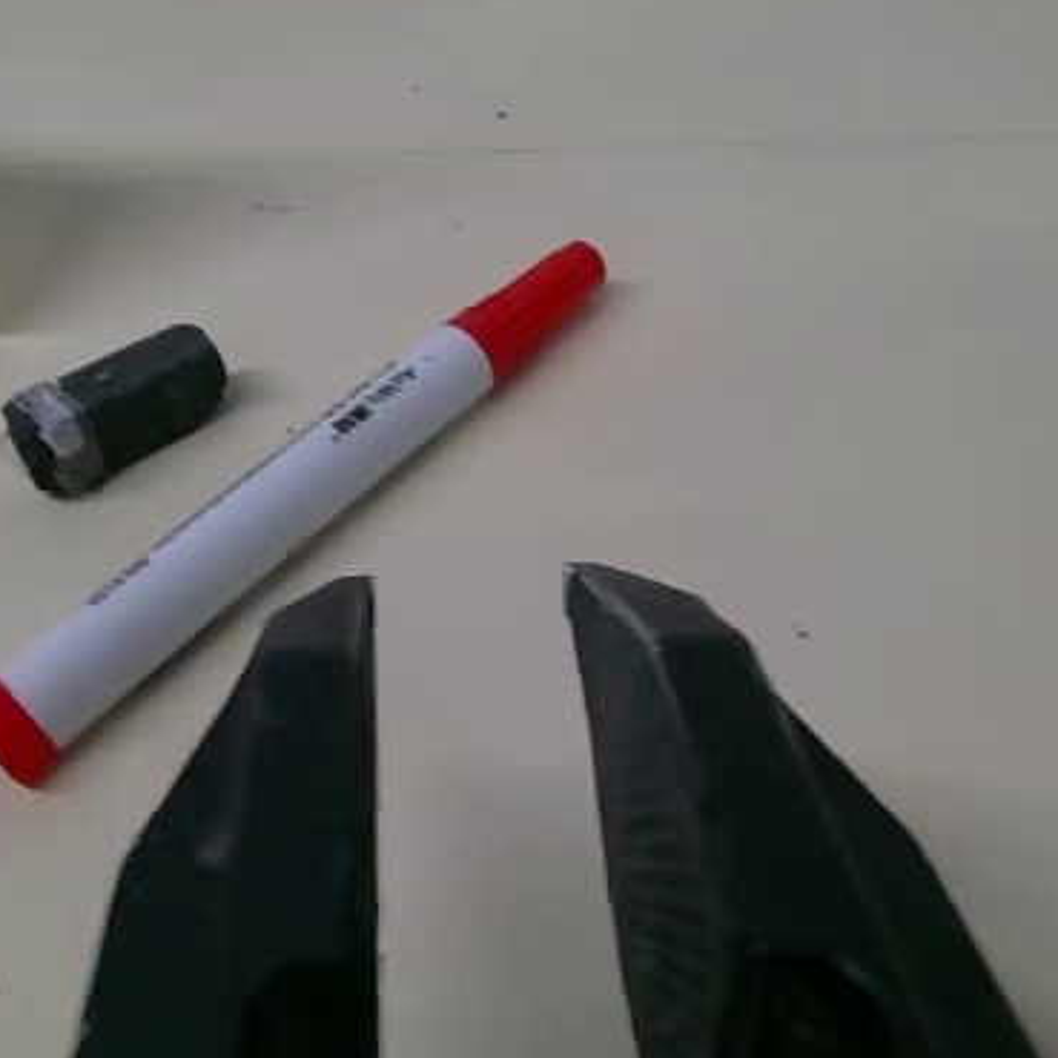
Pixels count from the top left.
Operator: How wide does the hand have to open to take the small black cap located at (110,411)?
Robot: 1.9 centimeters.
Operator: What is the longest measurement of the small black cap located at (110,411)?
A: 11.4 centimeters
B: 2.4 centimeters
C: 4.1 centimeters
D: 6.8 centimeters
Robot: C
